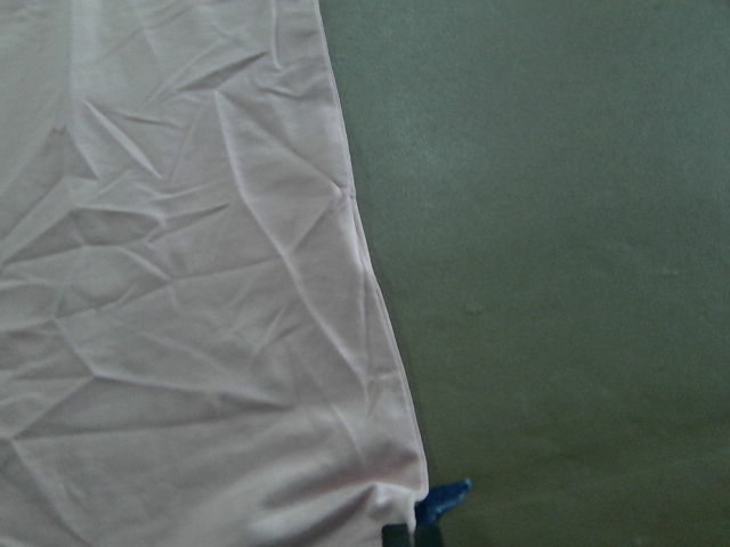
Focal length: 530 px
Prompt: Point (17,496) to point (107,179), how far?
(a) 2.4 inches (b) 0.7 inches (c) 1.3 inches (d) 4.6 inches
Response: d

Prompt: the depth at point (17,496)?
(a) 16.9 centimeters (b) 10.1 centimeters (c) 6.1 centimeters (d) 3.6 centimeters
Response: a

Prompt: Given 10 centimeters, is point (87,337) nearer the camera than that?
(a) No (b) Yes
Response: a

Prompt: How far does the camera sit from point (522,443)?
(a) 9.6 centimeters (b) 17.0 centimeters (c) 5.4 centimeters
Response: b

